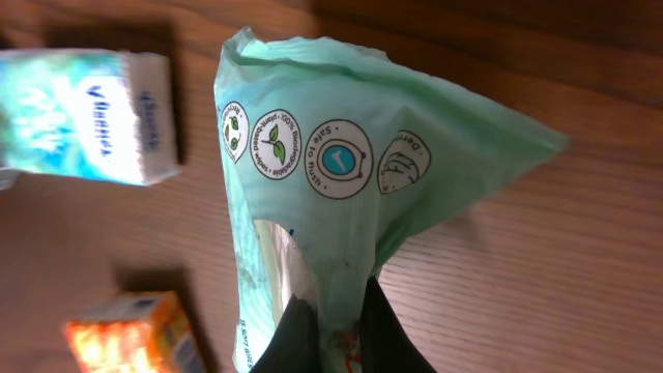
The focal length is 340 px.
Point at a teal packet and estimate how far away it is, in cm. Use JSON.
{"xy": [88, 128], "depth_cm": 13.1}
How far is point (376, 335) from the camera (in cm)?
6.4
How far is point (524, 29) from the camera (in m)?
0.113
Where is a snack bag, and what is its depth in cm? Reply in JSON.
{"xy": [130, 337], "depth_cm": 15.8}
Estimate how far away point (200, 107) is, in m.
0.150
